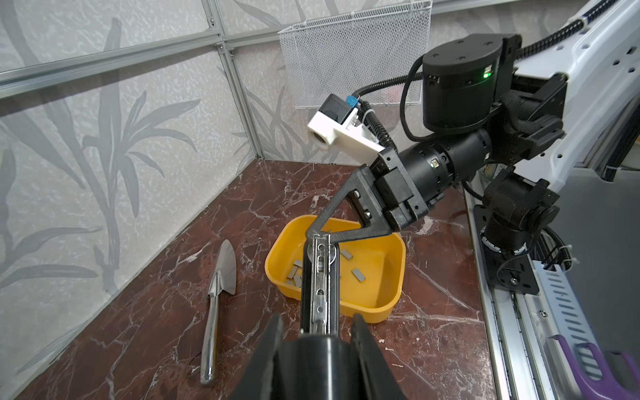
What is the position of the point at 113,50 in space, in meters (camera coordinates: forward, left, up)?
(0.456, 0.419, 0.282)

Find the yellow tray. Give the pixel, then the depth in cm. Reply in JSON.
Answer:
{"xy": [277, 256], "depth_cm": 45.3}

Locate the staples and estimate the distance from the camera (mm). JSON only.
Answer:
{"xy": [357, 275], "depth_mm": 437}

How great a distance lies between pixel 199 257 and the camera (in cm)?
54.1

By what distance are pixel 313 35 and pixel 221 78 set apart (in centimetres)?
35.2

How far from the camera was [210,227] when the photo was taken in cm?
61.9

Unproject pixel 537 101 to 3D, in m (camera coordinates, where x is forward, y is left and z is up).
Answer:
(0.219, -0.213, 0.089)

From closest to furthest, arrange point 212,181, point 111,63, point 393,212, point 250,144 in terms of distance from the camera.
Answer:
point 393,212 → point 111,63 → point 212,181 → point 250,144

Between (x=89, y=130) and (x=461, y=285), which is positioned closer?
(x=461, y=285)

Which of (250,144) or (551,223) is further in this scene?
(250,144)

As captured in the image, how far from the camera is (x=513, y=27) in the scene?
0.485 metres

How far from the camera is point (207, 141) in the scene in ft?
2.389

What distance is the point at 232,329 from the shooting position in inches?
15.86

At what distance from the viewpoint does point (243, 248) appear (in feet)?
1.783

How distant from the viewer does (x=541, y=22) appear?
0.468 meters

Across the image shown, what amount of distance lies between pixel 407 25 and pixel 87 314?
0.915m

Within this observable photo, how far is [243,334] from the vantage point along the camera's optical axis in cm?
39.3

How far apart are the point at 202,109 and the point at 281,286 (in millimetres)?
589

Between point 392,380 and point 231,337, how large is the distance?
416 mm
